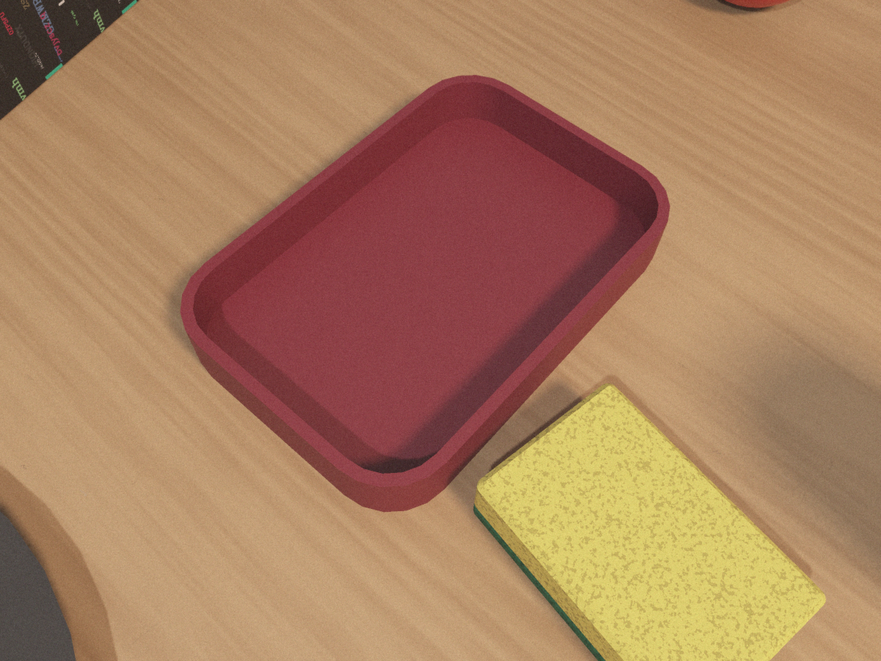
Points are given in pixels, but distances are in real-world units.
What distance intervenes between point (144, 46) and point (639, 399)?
0.278m

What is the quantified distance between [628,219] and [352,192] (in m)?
0.113

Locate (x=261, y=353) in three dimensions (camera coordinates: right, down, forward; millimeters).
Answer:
(-65, 8, 297)

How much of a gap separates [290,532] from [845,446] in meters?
0.193

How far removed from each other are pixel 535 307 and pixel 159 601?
16.4cm

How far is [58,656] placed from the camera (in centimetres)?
23.0

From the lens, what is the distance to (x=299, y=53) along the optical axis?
15.14 inches

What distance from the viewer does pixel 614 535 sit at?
242 mm

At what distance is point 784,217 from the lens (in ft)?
1.111

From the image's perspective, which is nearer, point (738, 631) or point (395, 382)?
point (738, 631)

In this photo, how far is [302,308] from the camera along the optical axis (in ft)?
1.009

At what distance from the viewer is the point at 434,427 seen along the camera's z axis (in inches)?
11.16

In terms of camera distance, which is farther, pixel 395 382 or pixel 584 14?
pixel 584 14

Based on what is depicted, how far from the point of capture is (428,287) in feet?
1.029

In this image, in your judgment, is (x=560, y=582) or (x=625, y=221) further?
(x=625, y=221)

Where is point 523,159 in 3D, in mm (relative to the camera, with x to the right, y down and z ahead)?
(35, -73, 348)

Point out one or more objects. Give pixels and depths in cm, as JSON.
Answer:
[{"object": "tray", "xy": [424, 286], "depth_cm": 31.4}]

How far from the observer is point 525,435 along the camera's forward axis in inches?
11.25
